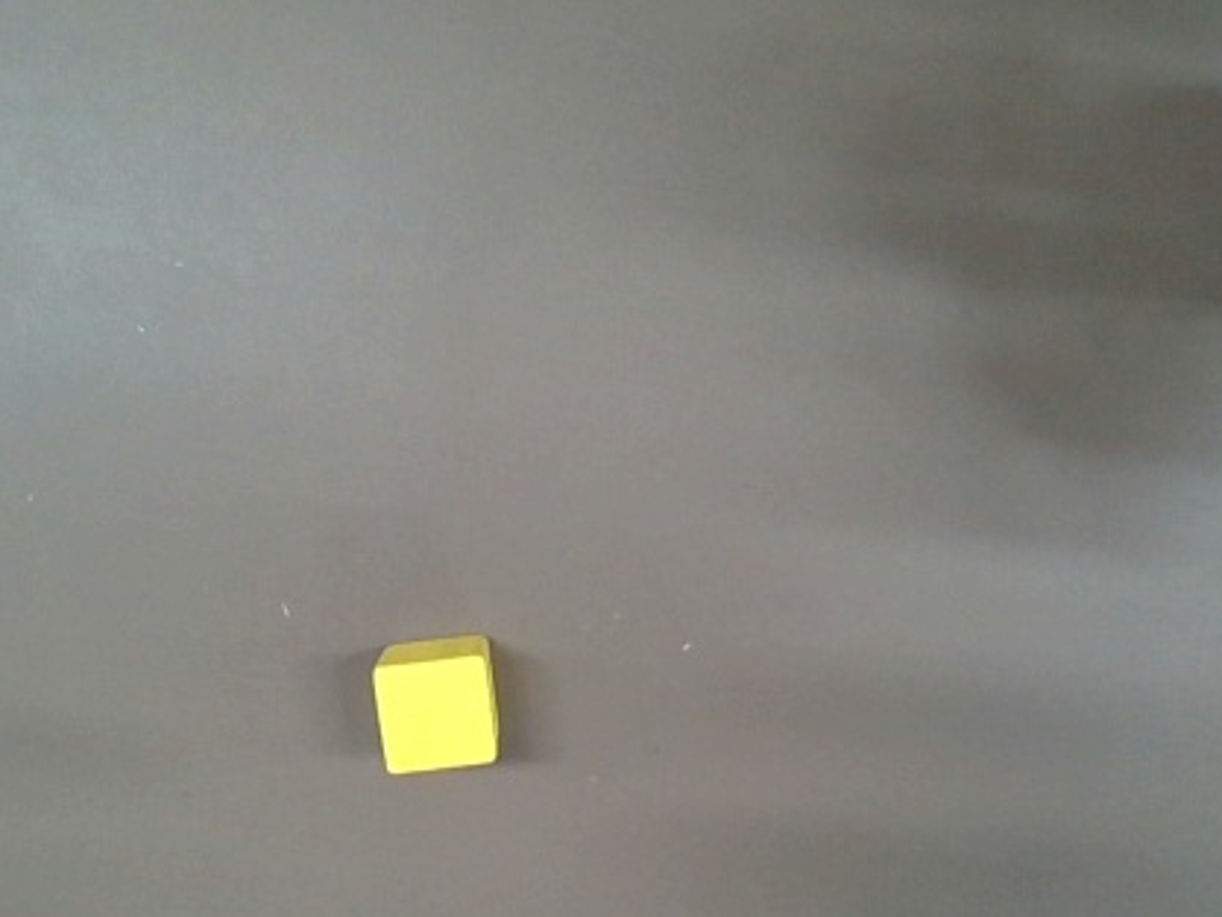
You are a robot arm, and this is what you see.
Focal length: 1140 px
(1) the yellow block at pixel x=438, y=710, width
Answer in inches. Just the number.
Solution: 2.1
